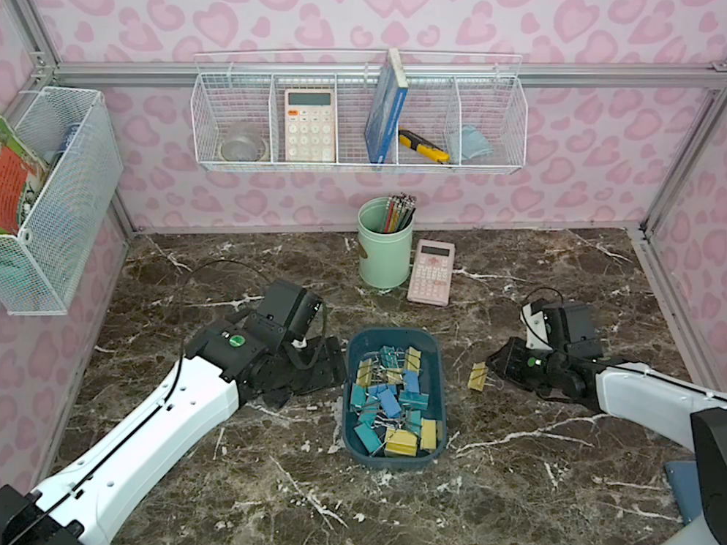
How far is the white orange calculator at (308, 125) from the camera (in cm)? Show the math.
Endpoints: (308, 88), (308, 162)
Real size ≈ 12.7 cm
Size in the image = 162 - 88 = 74 px
Focal length ≈ 550 px
Depth = focal length × real size / size in the image = 550 × 12.7 / 74 = 94.4 cm
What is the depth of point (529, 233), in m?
1.228
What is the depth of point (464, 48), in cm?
96.7
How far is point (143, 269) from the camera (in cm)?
116.6
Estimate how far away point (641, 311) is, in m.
1.087
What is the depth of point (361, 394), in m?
0.950
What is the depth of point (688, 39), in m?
0.948
